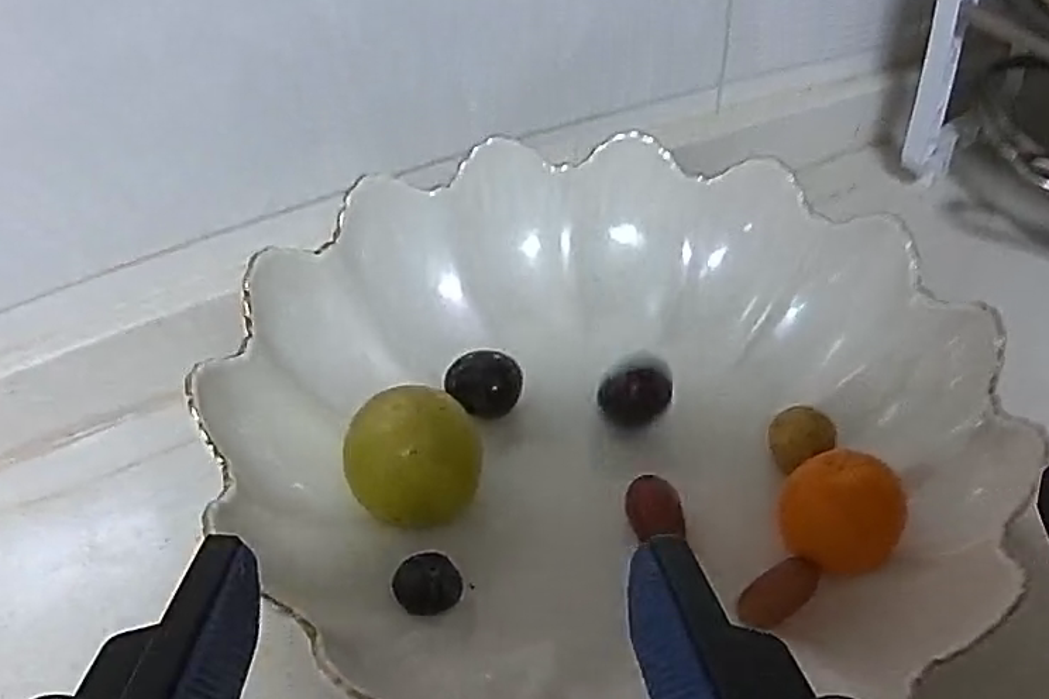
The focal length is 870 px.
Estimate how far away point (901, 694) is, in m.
0.186
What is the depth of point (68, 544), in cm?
31.1
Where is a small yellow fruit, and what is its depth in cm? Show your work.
Pixel: (409, 447)
Edge pixels: (412, 385), (412, 527)
Size in pixels = 527 − 385 = 142 px
True size ≈ 4.9 cm
Distance from the camera = focal length × true size / size in pixels = 870 × 4.9 / 142 = 30.0 cm
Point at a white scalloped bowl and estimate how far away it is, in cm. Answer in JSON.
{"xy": [566, 269], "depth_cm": 37.9}
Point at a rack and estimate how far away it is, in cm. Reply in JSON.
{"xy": [1044, 34], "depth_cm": 34.7}
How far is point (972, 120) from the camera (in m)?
0.460
